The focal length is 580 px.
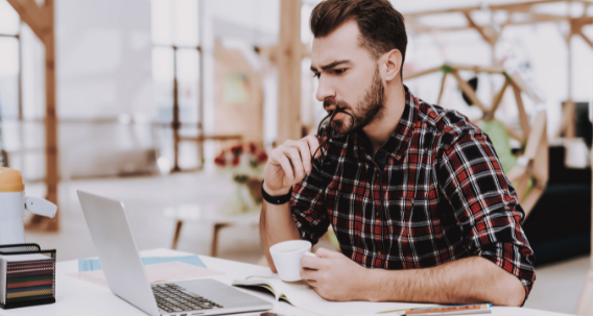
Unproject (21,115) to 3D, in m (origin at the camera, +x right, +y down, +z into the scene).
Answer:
(-3.80, -0.59, 7.99)

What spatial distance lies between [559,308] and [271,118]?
7.76m

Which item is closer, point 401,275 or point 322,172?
point 401,275

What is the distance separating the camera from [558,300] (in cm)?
308

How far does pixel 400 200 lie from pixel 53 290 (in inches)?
29.1

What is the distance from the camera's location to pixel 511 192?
121 cm

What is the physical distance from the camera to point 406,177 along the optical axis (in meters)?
1.31

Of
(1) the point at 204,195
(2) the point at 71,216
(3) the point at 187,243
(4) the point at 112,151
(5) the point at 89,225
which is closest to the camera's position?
(5) the point at 89,225

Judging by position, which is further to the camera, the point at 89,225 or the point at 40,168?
the point at 40,168

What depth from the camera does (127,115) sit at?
933 cm

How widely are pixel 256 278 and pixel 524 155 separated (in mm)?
3028

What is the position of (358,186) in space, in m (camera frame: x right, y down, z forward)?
(0.15, 0.07, 1.40)

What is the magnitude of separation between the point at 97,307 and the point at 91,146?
8362mm

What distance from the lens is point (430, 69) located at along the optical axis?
13.0 ft

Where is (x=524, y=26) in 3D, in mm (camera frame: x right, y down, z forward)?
(2921, -1684, 7470)

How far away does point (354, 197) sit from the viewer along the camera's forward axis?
140cm

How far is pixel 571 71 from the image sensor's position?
23.9 feet

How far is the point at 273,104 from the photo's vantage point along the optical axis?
10308mm

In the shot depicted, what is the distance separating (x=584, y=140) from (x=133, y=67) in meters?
6.62

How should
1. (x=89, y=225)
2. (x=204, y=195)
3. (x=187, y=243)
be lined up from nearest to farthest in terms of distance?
(x=89, y=225) < (x=187, y=243) < (x=204, y=195)

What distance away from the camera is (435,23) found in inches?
294

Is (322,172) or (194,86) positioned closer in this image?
(322,172)

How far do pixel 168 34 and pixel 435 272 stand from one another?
30.6 ft
